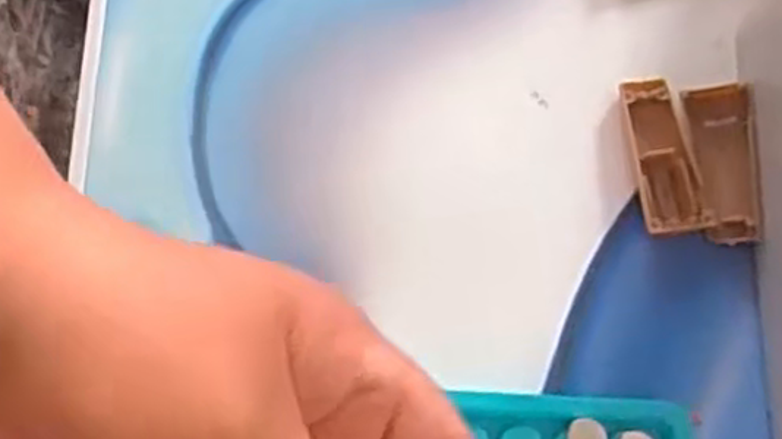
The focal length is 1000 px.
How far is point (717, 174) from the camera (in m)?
0.311
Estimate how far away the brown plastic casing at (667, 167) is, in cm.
31.6
